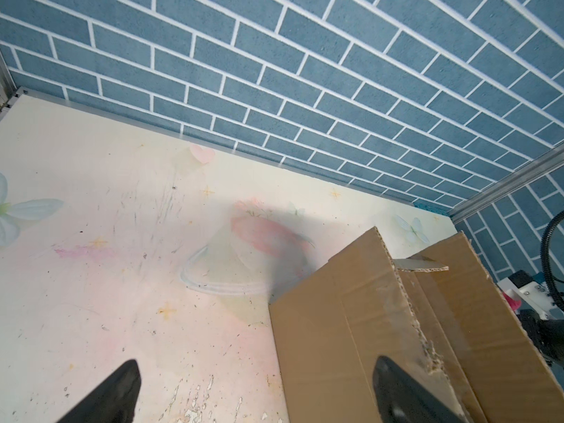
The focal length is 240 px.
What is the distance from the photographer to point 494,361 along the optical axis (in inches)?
10.11

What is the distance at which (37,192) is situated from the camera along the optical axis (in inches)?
12.33

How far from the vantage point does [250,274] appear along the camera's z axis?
1.313 feet

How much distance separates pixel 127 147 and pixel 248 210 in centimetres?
25.2

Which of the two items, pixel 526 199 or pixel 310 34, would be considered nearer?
pixel 310 34

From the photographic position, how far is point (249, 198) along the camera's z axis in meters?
0.491

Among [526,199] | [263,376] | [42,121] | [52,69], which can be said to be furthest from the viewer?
[526,199]

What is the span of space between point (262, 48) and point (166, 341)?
1.507 ft

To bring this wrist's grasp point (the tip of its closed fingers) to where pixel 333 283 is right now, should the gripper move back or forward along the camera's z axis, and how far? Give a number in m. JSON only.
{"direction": "forward", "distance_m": 0.168}

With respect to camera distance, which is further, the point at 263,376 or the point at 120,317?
the point at 263,376

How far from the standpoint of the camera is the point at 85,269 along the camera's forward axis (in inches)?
11.43

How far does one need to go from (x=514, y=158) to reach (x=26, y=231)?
1.061m

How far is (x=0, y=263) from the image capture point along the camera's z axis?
25.2cm

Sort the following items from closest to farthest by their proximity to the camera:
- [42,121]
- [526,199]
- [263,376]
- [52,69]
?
1. [263,376]
2. [42,121]
3. [52,69]
4. [526,199]

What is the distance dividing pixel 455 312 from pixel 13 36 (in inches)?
28.95

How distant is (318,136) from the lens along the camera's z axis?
58.5 cm

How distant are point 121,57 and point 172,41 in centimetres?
9.8

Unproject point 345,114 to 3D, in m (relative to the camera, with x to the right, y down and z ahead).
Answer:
(0.133, -0.191, 0.549)

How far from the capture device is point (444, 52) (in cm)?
47.8

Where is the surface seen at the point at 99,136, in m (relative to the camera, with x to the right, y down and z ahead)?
(-0.334, -0.128, 0.408)

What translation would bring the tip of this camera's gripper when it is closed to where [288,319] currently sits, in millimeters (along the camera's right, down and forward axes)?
(19, 85, 239)

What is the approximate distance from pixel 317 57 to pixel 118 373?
500 mm

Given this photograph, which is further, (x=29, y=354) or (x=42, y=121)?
(x=42, y=121)

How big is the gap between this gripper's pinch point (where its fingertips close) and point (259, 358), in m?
0.285

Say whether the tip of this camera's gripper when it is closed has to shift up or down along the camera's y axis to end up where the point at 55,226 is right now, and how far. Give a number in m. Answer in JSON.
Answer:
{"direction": "up", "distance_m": 0.039}

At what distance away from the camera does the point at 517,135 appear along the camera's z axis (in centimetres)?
65.7

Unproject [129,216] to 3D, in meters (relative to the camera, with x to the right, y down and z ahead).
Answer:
(-0.247, 0.008, 0.356)
